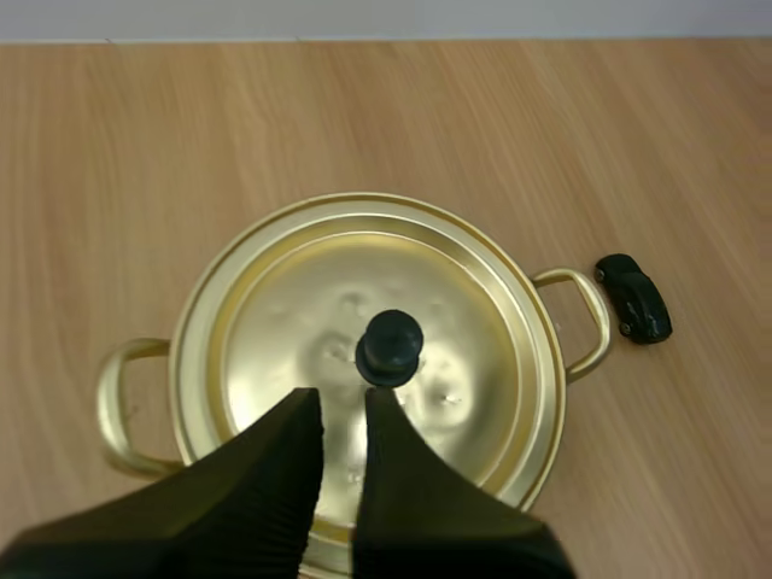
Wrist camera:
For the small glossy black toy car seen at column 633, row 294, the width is 3.0 centimetres.
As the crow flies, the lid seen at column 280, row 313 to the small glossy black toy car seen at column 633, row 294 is 23.6 centimetres.
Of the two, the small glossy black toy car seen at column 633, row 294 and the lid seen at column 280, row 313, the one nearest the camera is the lid.
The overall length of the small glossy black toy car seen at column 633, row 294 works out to 6.7 centimetres.
